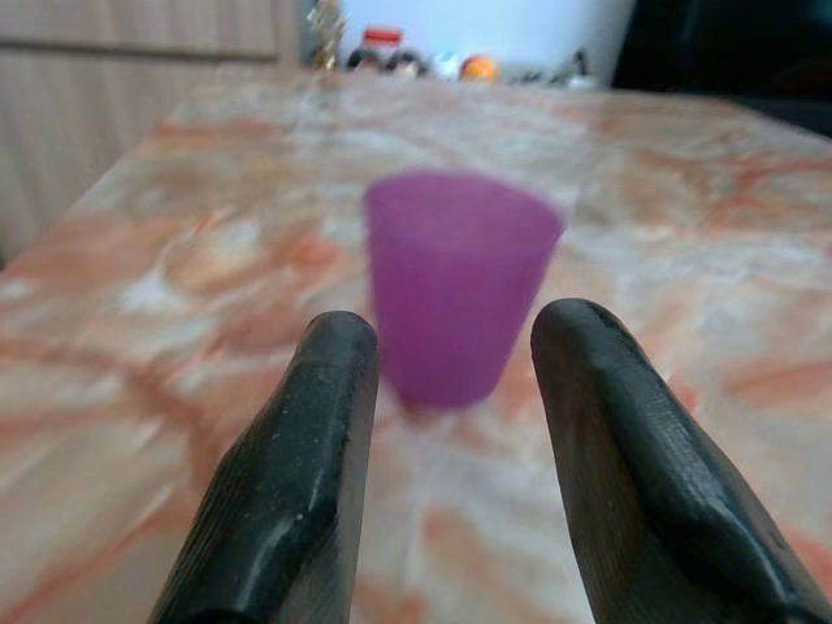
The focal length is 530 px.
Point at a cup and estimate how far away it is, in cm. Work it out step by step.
Pixel: (458, 303)
Opposite edges: (372, 295), (541, 281)
Apparent size = sqrt((541 - 372)^2 + (295 - 281)^2) = 170 px
Actual size: about 6.3 cm
Distance from the camera = focal length * actual size / apparent size = 530 * 6.3 / 170 = 19.6 cm
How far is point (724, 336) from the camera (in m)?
0.29
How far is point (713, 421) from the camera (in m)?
0.23
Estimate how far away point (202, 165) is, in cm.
44.4
